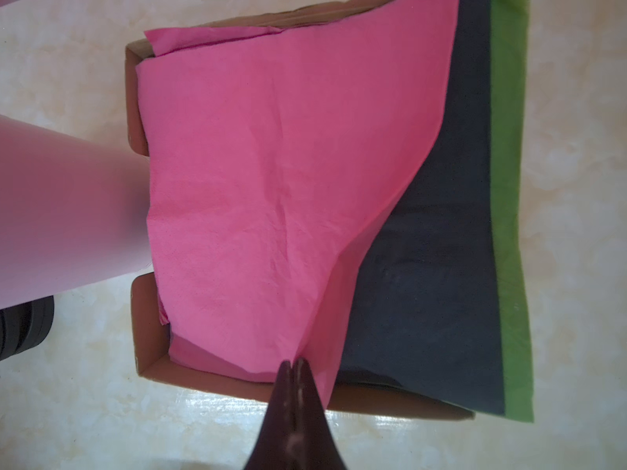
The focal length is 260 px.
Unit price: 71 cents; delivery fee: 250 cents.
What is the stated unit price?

71 cents

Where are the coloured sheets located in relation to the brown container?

The coloured sheets are lying in the brown container, with some extending past its edge.

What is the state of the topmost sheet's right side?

Lifted and folded back

quick q: the surface at column 461, row 95 farther from cam than the cardboard box at pixel column 145, row 325? Yes or no?

no

What's the range from the camera to the green napkin at pixel column 511, row 204 (centimeters)? No need to be exact. Don't use digits.

fourteen centimetres

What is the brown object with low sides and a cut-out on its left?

A cardboard box

Between the surface at column 567, row 130 and the dark napkin at pixel column 429, row 284, which is nearer the lens?

the dark napkin at pixel column 429, row 284

Which is closest to the camera between the pink tumbler at pixel column 15, row 211 and the surface at column 105, row 129?

the pink tumbler at pixel column 15, row 211

